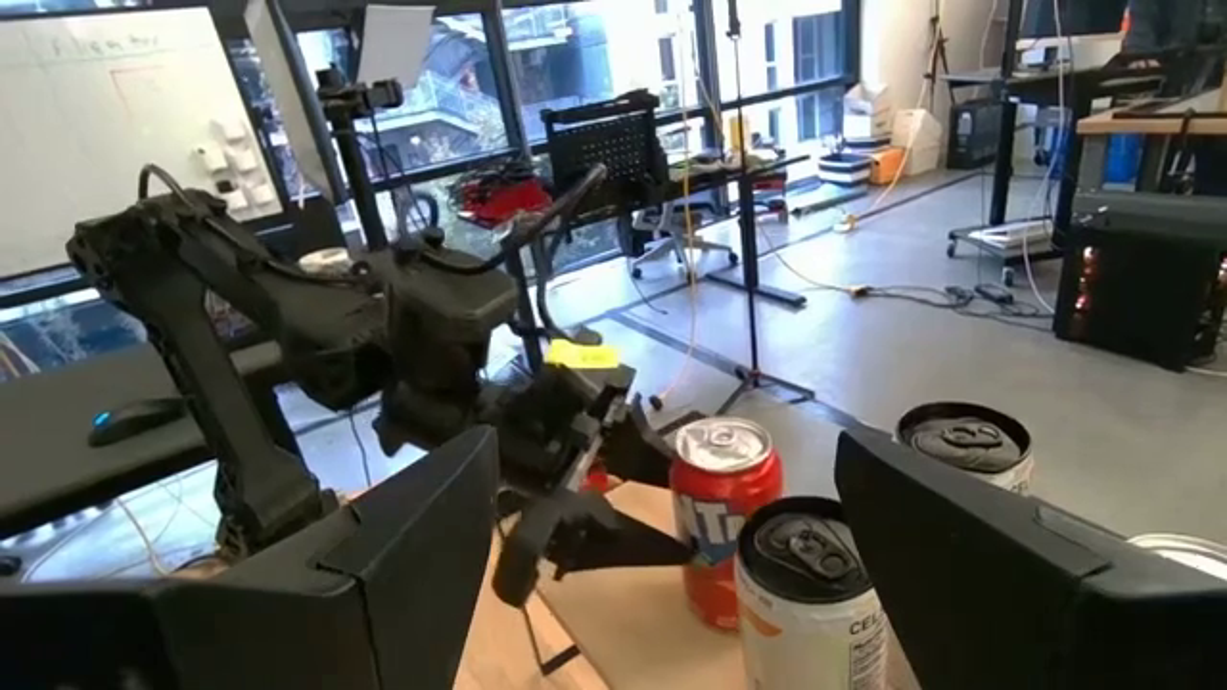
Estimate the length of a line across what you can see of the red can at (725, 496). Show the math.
Real size ≈ 13.0 cm
Opposite edges: (725, 418), (725, 629)
Apparent size = 629 - 418 = 211 px
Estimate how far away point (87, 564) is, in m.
2.155
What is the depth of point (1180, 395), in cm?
216.9
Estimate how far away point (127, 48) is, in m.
2.765
